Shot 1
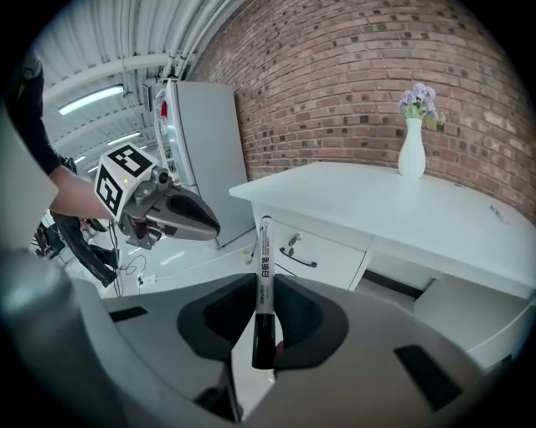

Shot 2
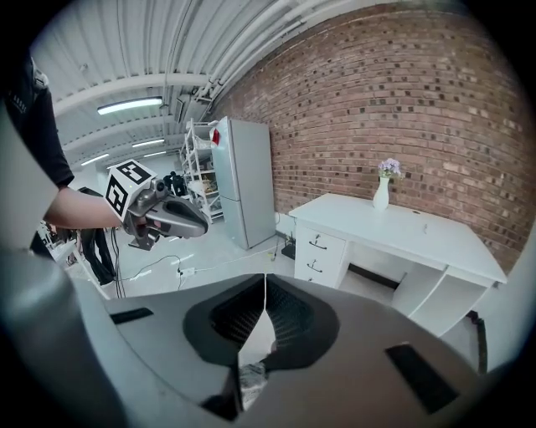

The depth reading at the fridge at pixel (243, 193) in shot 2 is 1.43 meters.
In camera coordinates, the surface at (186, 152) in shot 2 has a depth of 2.72 meters.
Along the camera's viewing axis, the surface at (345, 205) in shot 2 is 0.84 meters out.
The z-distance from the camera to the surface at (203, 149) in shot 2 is 2.17 meters.
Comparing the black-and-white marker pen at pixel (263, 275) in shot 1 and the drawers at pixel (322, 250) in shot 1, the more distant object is the drawers.
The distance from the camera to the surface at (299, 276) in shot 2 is 1.00 meters.
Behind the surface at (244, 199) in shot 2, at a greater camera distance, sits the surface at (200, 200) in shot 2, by 1.41 meters.
